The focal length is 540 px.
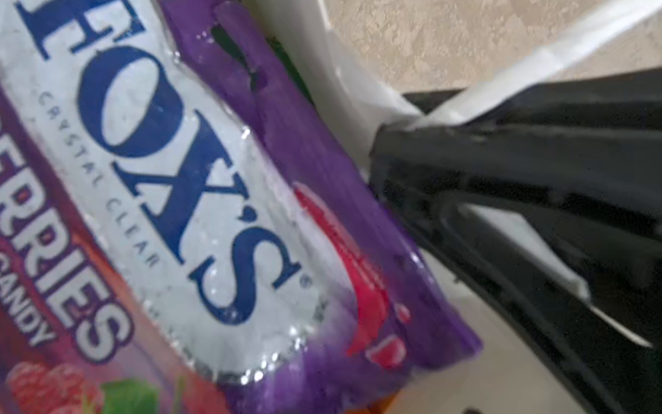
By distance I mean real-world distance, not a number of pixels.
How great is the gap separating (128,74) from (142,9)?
0.045 feet

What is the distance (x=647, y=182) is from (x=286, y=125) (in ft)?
0.230

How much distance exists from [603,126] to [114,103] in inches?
3.59

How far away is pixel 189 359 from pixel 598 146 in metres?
0.083

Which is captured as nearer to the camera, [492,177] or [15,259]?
[492,177]

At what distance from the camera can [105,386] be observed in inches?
4.46

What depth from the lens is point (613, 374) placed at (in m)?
0.095

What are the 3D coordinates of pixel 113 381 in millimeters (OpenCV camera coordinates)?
(-42, 31, 113)

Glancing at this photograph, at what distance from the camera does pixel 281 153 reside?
113mm

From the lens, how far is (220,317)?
0.111 m

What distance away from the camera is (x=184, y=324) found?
11.0cm

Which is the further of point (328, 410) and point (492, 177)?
point (328, 410)

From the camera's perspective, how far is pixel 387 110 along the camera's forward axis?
0.327ft

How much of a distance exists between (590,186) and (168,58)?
82 mm

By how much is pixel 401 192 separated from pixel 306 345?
1.51 inches

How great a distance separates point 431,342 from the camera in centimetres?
11.5

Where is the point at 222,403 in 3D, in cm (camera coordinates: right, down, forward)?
(-2.1, 3.5, 11.3)

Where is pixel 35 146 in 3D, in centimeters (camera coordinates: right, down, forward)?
(-5.8, -1.2, 11.1)

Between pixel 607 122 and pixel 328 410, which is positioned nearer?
pixel 607 122

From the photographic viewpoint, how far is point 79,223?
0.360ft

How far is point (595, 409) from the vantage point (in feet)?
0.314
